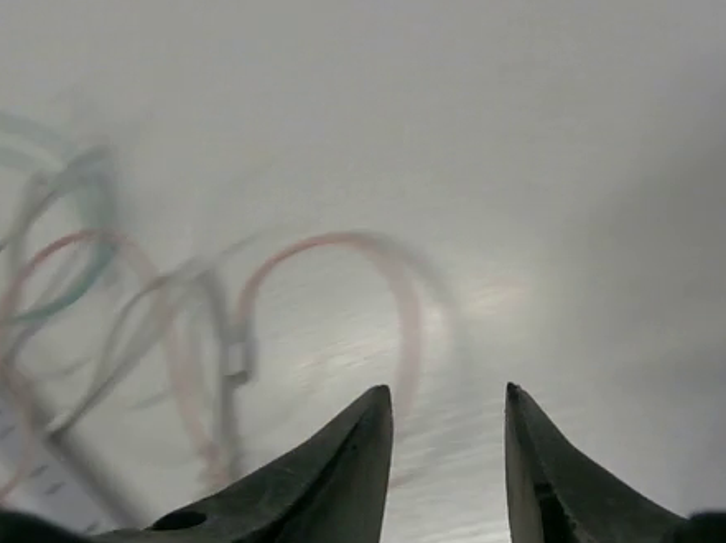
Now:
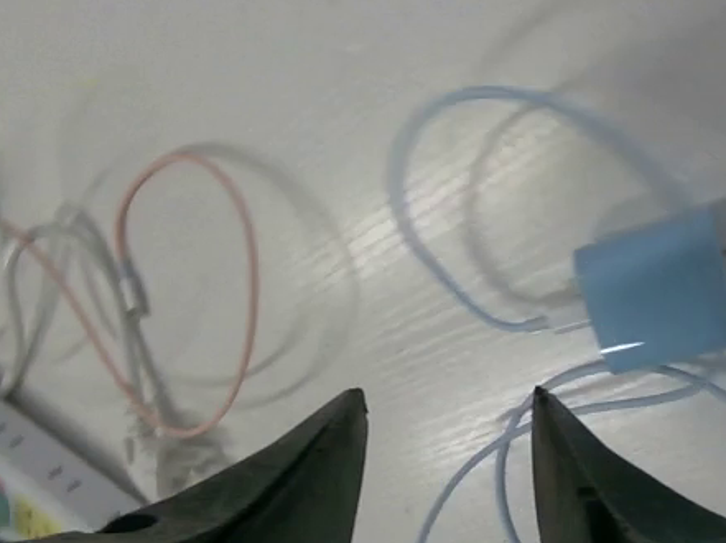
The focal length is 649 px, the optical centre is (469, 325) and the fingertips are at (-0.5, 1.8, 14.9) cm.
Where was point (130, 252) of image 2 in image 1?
[252, 318]
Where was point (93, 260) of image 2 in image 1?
[205, 318]
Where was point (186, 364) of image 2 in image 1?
[277, 439]
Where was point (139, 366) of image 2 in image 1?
[221, 431]
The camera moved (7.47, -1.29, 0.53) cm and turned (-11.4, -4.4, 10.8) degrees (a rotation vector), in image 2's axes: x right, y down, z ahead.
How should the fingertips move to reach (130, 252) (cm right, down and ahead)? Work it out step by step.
In image 1: (252, 318)
Lens distortion: small
With the camera's turn undone = (252, 318) rotated by (11.4, 4.4, -10.8) degrees = (293, 226)
Shift in x = 293 − 130 = 163 px
Pixels from centre = 293 − 469 = -176 px
Depth = (focal length × move right − pixels from centre × move ahead) / shift = (649 × 7.47 − (-176) × 0.53) / 163 = (4848.03 − (-93.28)) / 163 = 4941.31 / 163 = 30.3 cm
Right of the camera ≈ -16.0 cm
Down from the camera ≈ -3.5 cm
Offset = (right, down, depth) − fingertips = (-16.0, -3.5, 30.3) − (-0.5, 1.8, 14.9) = (-15.5, -5.3, 15.4) cm
Would the fingertips close on that exact spot? no
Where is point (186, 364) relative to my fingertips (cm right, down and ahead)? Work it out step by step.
In image 1: (277, 439)
Lens distortion: small
With the camera's turn undone = (277, 439) rotated by (11.4, 4.4, -10.8) degrees = (345, 336)
Shift in x = 345 − 186 = 159 px
Pixels from centre = 345 − 469 = -124 px
Depth = (focal length × move right − pixels from centre × move ahead) / shift = (649 × 7.47 − (-124) × 0.53) / 159 = (4848.03 − (-65.72)) / 159 = 4913.75 / 159 = 30.9 cm
Right of the camera = (x − centre x) × depth / focal length = (186 − 469) × 30.9 / 649 = -13.5 cm
Down from the camera = (y − centre y) × depth / focal length = (364 − 325) × 30.9 / 649 = 1.9 cm
Offset = (right, down, depth) − fingertips = (-13.5, 1.9, 30.9) − (-0.5, 1.8, 14.9) = (-13.0, 0.1, 16.0) cm
Would the fingertips close on that exact spot? no
